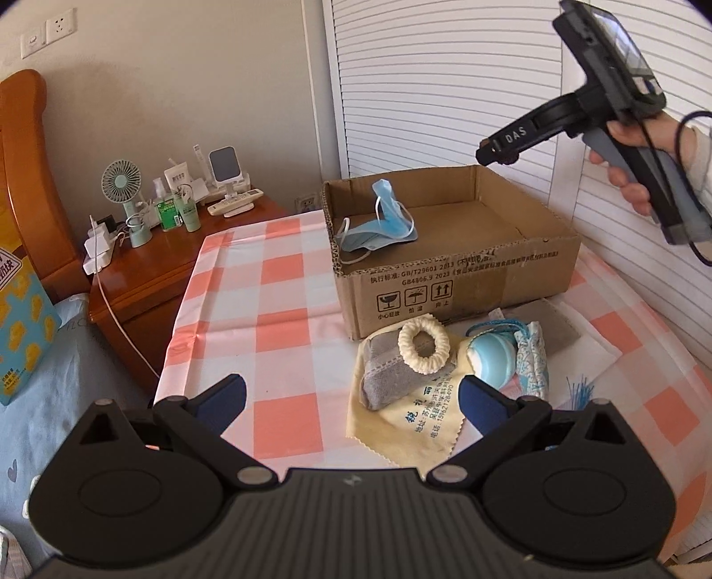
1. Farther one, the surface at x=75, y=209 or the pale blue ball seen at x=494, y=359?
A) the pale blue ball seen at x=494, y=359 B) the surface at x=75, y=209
B
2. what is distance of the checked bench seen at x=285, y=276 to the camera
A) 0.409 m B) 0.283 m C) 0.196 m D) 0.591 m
A
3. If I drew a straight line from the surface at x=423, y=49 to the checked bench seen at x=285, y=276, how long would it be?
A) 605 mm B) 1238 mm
A
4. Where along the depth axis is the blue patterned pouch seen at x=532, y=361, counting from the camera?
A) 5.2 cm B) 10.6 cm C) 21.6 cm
C
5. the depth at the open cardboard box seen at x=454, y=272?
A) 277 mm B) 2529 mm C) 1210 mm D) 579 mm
A
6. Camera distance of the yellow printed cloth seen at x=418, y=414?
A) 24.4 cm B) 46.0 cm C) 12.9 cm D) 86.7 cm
A
